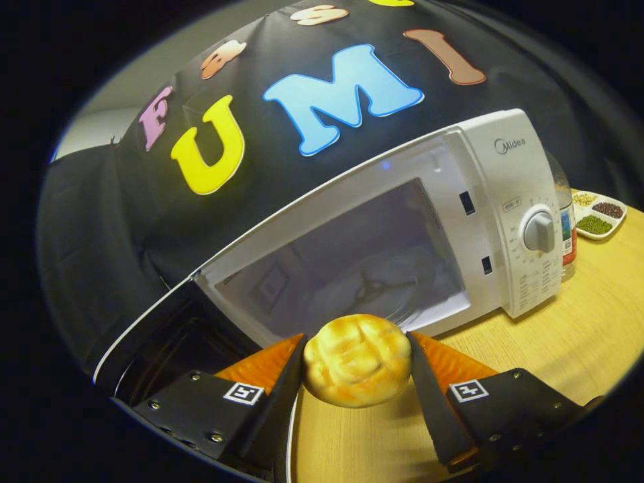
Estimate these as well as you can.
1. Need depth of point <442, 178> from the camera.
139 millimeters
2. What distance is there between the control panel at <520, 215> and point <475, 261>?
69 millimeters
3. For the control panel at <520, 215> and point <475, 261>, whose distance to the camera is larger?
Point <475, 261>
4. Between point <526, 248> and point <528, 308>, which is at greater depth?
Point <528, 308>
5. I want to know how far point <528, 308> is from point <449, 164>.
205 millimeters
